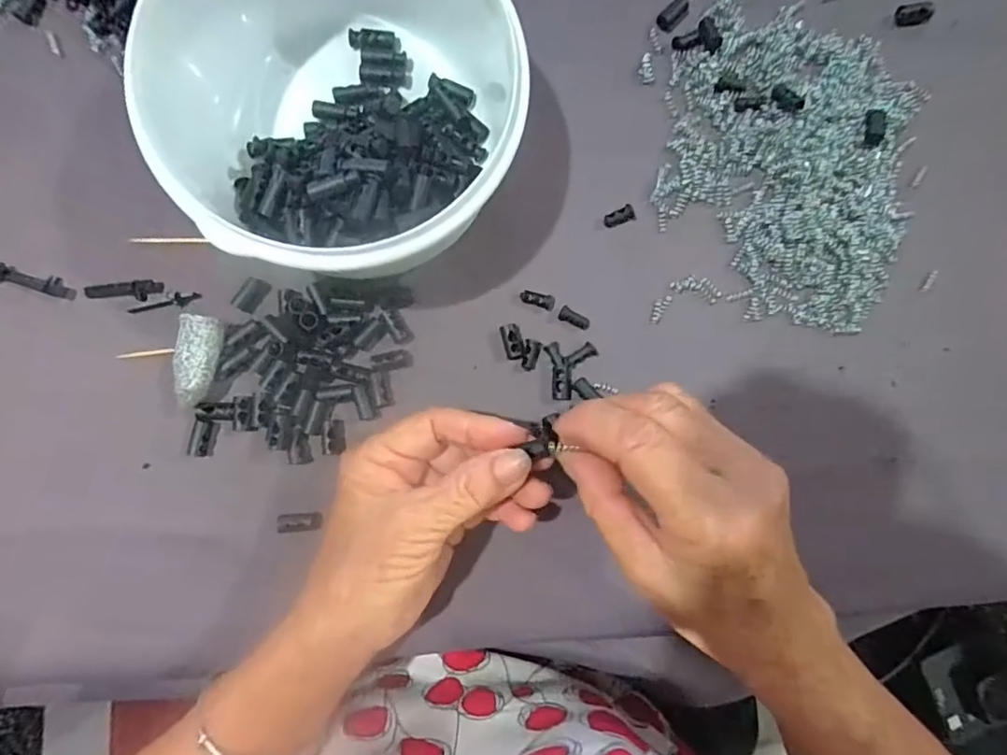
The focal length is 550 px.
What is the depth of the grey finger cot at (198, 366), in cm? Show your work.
Endpoints: (202, 315), (187, 407)
True span ≈ 4.8 cm
Apparent span = √((202 - 187)² + (407 - 315)²) = 93 px
Depth = focal length × true span / apparent span = 550 × 4.8 / 93 = 28.4 cm
